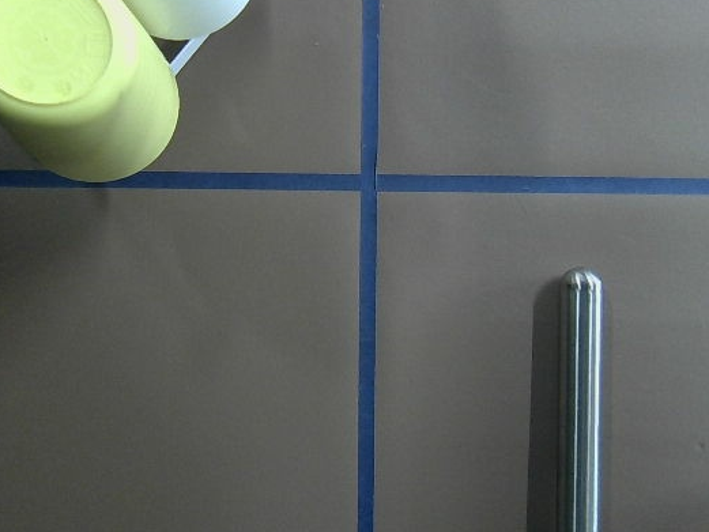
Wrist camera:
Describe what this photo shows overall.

The photo looks down on a plain brownish-grey surface crossed by blue strips. A yellow-green cup-like object is in the upper left with part of a white, rounded object beside it. A shiny metal rod with a rounded end lies at the lower right.

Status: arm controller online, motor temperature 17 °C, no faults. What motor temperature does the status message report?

The reported motor temperature is 17 °C.

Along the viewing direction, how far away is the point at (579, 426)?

36.9cm

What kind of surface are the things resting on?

They are on a flat brownish-grey surface marked with crossing blue lines.

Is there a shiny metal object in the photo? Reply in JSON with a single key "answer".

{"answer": "yes"}

